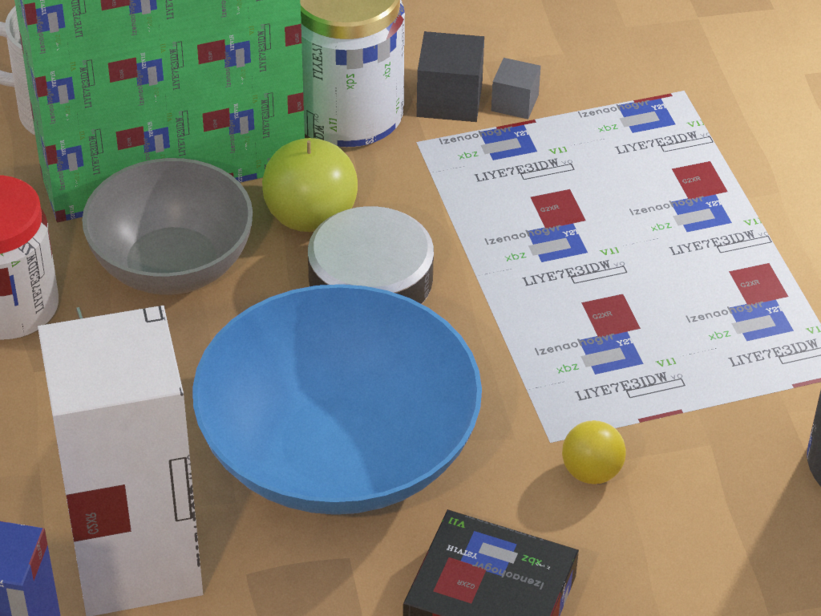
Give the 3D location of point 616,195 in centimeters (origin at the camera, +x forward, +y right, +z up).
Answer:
(153.3, 14.7, 8.0)

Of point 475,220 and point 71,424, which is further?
point 475,220

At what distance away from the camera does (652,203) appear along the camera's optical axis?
152.8 centimetres

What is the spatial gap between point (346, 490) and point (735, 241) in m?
0.352

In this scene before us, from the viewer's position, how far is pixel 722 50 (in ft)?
5.398

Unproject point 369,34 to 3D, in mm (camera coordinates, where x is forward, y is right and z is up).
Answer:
(1490, -29, 189)

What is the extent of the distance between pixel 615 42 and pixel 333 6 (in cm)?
26.5

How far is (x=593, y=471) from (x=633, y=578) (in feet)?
0.235

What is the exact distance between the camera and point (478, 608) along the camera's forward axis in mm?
1251

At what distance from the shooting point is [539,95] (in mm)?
1607

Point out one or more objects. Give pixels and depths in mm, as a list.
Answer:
- block (515, 88): 1571 mm

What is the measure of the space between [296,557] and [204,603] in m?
0.064

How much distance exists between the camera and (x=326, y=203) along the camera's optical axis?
146.5 cm

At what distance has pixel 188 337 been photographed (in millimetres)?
1434

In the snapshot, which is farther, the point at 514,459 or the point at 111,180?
the point at 111,180

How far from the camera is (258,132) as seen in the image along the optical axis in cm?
150.8

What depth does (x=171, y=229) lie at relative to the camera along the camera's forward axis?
1497 millimetres

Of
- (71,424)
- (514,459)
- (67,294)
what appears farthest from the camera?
(67,294)
